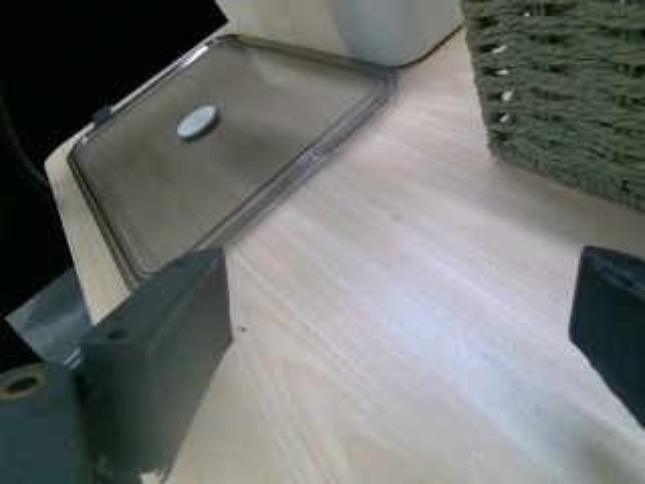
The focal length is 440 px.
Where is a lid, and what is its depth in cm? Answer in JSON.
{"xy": [218, 138], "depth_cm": 32.2}
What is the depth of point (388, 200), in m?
0.21
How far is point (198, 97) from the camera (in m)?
0.39
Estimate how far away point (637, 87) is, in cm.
12.8
